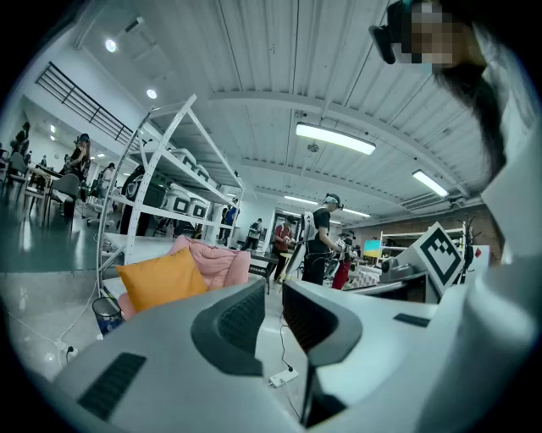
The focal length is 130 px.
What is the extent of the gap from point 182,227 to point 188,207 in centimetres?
80.6

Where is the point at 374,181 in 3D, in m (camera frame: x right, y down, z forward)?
(2.604, -0.923, 2.640)

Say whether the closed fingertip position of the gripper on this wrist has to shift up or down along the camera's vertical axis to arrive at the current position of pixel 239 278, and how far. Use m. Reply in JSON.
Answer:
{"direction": "down", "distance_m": 0.363}

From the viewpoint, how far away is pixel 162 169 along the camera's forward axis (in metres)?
1.10

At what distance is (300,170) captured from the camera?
3.13 meters

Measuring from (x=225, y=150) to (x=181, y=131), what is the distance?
7.062 ft

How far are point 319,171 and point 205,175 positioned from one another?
265.6cm

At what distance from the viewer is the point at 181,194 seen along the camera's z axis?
3.948 feet

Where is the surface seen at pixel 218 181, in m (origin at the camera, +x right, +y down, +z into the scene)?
(-1.097, -0.756, 2.468)

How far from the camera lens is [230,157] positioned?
323.8 centimetres

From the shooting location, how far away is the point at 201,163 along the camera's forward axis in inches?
68.71

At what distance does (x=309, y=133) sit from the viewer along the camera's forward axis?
5.063 feet

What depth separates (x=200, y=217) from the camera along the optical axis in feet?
5.31

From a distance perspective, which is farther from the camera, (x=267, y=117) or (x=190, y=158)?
(x=267, y=117)

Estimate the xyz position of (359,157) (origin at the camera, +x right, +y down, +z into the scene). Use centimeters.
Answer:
(175.9, -120.6, 211.6)

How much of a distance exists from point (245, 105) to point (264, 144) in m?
0.98

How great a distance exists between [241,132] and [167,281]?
2.73m

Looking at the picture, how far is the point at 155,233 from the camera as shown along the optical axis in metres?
1.68

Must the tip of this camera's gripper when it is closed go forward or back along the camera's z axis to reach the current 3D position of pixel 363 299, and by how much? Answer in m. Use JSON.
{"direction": "back", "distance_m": 0.054}

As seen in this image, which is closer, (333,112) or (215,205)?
(333,112)

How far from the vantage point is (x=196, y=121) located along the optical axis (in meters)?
0.88

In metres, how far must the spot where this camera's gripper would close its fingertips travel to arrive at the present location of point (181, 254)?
0.89

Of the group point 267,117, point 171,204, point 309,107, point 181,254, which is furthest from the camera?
point 267,117

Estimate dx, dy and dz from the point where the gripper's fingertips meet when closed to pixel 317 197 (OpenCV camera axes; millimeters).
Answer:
(1651, -796, 4332)

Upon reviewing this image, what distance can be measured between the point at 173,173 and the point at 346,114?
220.6cm

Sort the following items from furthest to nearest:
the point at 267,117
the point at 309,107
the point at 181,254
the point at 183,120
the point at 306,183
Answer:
1. the point at 306,183
2. the point at 267,117
3. the point at 309,107
4. the point at 183,120
5. the point at 181,254
